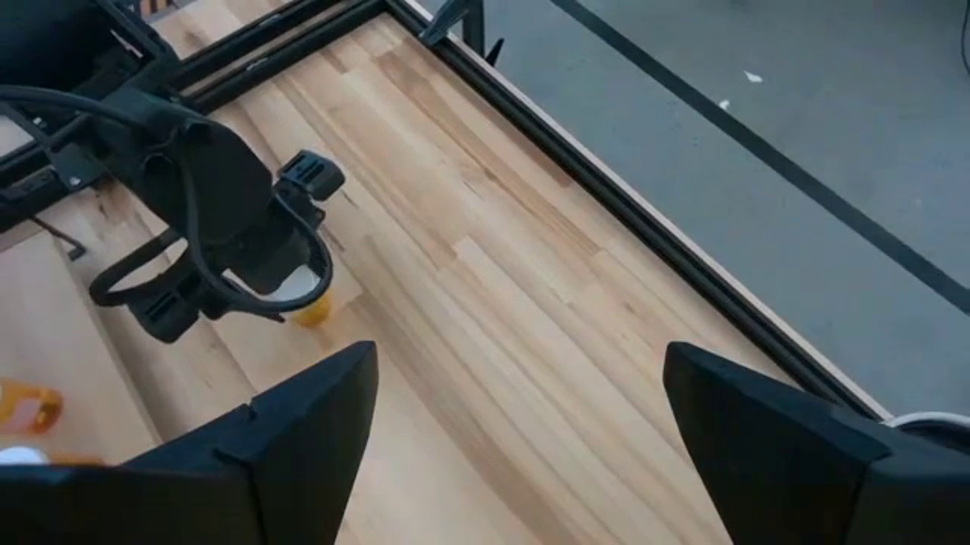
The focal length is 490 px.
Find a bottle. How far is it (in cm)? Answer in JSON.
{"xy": [32, 403], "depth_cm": 38.0}
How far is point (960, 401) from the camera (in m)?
1.263
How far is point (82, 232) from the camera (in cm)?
52.1
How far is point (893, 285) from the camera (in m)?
1.390
